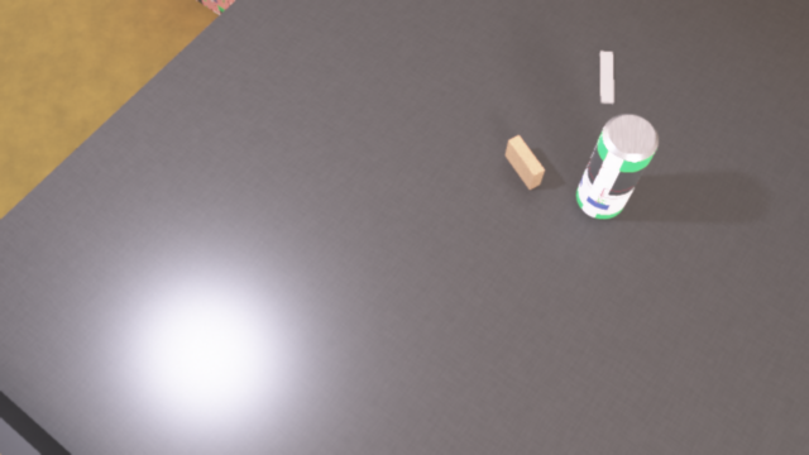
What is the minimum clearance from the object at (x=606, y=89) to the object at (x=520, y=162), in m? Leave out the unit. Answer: 0.125
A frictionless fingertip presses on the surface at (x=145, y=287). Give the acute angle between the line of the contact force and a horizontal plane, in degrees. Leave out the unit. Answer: 90
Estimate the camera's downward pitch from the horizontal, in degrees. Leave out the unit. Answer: 65
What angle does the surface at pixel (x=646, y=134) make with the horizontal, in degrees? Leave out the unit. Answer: 1
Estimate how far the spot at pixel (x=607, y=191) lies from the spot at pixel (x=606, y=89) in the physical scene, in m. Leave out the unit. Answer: 0.185
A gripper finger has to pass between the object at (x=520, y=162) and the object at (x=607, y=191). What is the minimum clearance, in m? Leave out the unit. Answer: 0.041
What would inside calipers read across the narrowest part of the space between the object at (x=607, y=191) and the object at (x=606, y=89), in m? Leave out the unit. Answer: 0.103
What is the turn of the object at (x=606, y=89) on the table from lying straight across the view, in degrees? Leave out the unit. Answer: 84
